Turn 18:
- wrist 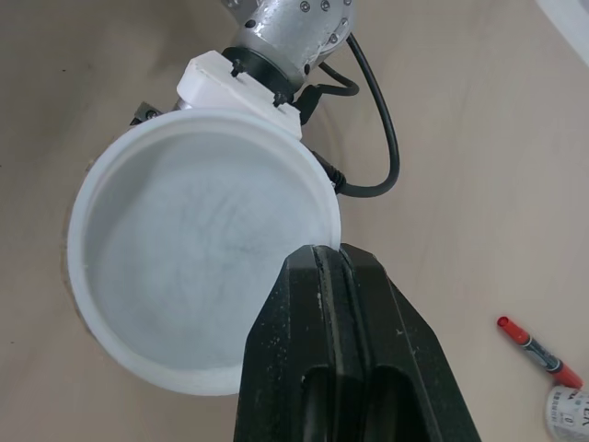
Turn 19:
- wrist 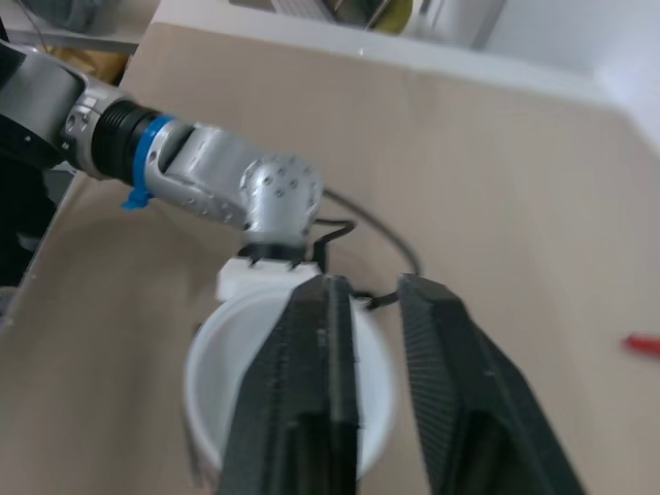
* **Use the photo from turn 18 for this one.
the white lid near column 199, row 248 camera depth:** 4.3 inches.
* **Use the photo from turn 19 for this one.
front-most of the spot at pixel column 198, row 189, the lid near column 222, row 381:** The lid near column 222, row 381.
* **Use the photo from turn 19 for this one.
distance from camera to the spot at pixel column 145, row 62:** 18.6 inches.
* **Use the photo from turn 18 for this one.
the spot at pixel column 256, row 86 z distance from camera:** 6.2 inches.
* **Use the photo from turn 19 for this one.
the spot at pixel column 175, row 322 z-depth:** 11.3 inches.
